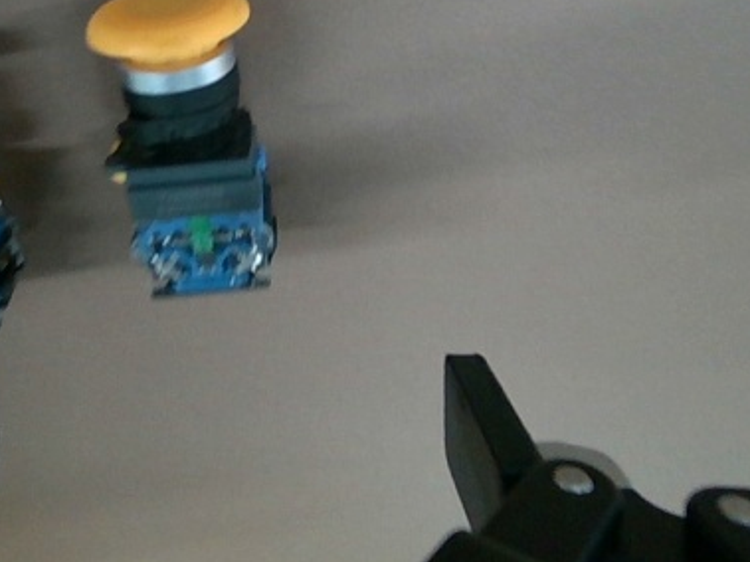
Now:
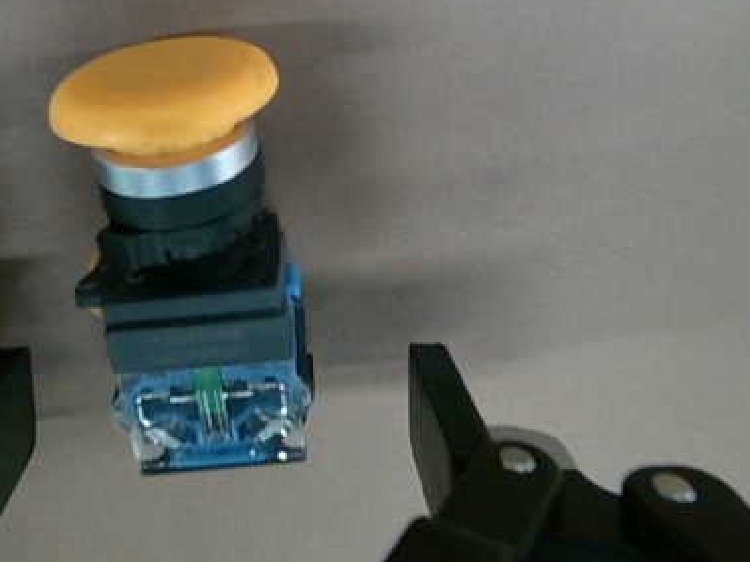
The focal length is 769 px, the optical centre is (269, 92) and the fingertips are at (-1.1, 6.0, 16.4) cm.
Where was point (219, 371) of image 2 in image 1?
[208, 219]
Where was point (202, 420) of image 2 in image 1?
[196, 256]
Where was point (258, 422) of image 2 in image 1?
[236, 258]
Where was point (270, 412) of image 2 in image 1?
[244, 250]
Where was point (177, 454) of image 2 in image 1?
[178, 282]
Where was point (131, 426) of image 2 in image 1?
[145, 261]
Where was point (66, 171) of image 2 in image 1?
[92, 80]
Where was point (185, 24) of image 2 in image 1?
out of view
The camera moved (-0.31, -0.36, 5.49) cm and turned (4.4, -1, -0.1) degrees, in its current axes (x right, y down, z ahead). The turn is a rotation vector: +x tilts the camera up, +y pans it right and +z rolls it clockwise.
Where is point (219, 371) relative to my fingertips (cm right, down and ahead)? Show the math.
In image 1: (208, 219)
Lens distortion: small
Without the rotation = (208, 219) rotated by (-4.4, 1, 0.1) degrees = (220, 280)
Disparity in y = 280 - 371 = -91 px
Pixels from centre = 280 - 92 = 188 px
Depth = (focal length * move down - pixels from centre * move ahead) / disparity = (769 * (-0.36) - 188 * 5.49) / (-91) = (-276.84 - 1032.12) / (-91) = -1308.96 / (-91) = 14.4 cm
Right of the camera = (x - centre x) * depth / focal length = (219 - 269) * 14.4 / 769 = -0.9 cm
Down from the camera = (y - centre y) * depth / focal length = (371 - 92) * 14.4 / 769 = 5.2 cm
Offset = (right, down, depth) - fingertips = (-0.9, 5.2, 14.4) - (-1.1, 6.0, 16.4) = (0.2, -0.8, -2.0) cm
Would the fingertips close on that exact spot? yes
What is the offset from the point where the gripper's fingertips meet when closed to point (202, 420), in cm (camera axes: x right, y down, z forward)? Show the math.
In image 1: (196, 256)
Lens distortion: small
Without the rotation = (196, 256) rotated by (-4.4, 1, 0.1) degrees = (208, 318)
Disparity in y = 318 - 420 = -102 px
Pixels from centre = 318 - 92 = 226 px
Depth = (focal length * move down - pixels from centre * move ahead) / disparity = (769 * (-0.36) - 226 * 5.49) / (-102) = (-276.84 - 1240.74) / (-102) = -1517.58 / (-102) = 14.9 cm
Right of the camera = (x - centre x) * depth / focal length = (202 - 269) * 14.9 / 769 = -1.3 cm
Down from the camera = (y - centre y) * depth / focal length = (420 - 92) * 14.9 / 769 = 6.4 cm
Offset = (right, down, depth) - fingertips = (-1.3, 6.4, 14.9) - (-1.1, 6.0, 16.4) = (-0.2, 0.4, -1.5) cm
Would the fingertips close on that exact spot? yes
